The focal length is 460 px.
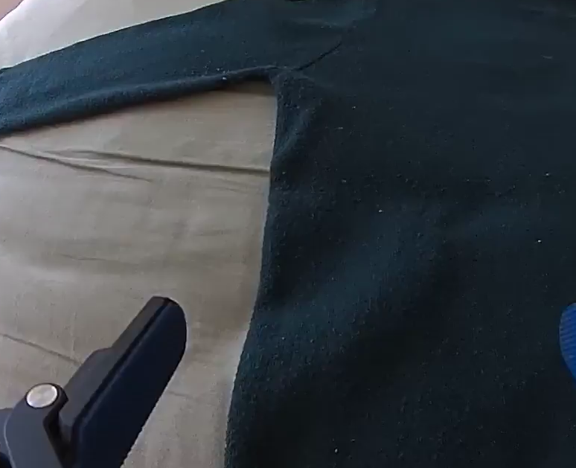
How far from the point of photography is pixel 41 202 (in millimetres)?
286

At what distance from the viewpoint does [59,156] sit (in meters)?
0.312

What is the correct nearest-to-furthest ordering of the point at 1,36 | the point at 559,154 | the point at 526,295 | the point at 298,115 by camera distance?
the point at 526,295 < the point at 559,154 < the point at 298,115 < the point at 1,36

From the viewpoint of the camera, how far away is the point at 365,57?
327 millimetres

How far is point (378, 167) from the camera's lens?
26.0cm

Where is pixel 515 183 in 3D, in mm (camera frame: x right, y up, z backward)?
(129, 27, -237)

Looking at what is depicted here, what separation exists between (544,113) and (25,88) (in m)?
0.440

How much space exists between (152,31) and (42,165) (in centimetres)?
17.3

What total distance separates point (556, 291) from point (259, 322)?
14.6cm

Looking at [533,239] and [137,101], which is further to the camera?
[137,101]

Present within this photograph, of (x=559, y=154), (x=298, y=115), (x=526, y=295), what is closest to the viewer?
(x=526, y=295)

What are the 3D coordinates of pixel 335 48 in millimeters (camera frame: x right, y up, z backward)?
(35, 146, -338)

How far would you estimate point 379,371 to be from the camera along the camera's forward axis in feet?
0.619

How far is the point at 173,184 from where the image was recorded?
28.9 centimetres

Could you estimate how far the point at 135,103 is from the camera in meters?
0.333

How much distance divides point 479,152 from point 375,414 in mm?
167

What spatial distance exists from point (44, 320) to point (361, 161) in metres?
0.211

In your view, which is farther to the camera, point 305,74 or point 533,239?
point 305,74

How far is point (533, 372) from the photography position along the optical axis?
0.175 meters

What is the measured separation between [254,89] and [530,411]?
0.277m

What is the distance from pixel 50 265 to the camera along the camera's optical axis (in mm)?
256

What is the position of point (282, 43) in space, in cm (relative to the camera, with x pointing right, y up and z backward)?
(-0.8, 15.2, -34.7)

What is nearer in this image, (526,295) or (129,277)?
(526,295)
